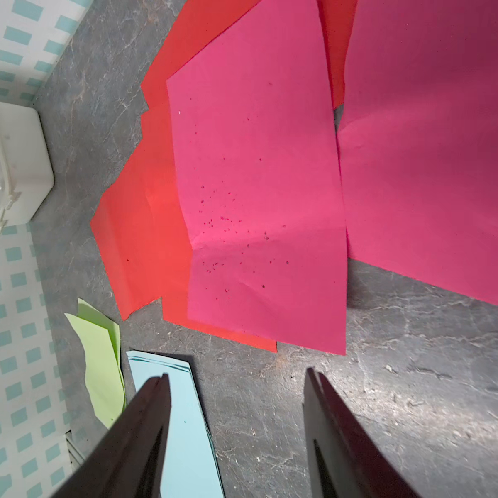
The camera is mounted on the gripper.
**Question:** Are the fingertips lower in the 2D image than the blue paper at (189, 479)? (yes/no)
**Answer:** No.

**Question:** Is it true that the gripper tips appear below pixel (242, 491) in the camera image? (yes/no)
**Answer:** No.

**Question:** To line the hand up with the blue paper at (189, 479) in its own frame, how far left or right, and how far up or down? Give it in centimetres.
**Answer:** 5.2 centimetres to the left / 30.5 centimetres down.

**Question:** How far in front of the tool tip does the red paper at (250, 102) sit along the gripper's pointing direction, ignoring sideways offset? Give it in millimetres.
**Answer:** 158 millimetres.

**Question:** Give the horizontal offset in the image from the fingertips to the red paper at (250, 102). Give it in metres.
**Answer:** 0.012 metres to the right.

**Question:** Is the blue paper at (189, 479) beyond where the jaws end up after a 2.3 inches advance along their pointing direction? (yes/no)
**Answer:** Yes.

